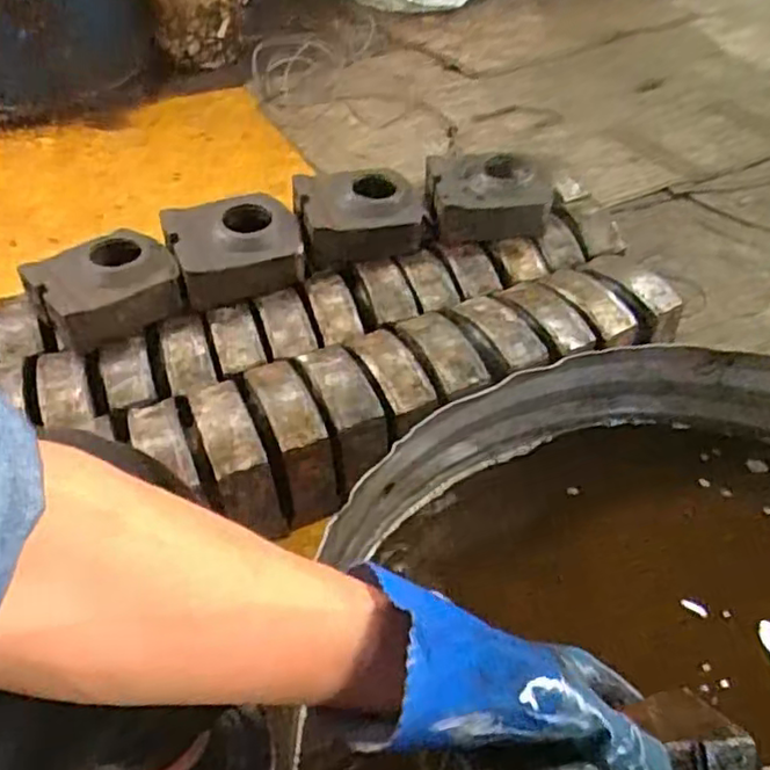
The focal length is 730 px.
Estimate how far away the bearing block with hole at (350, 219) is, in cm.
115.2
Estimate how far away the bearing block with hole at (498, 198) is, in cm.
116.9
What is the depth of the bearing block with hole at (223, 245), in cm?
111.7
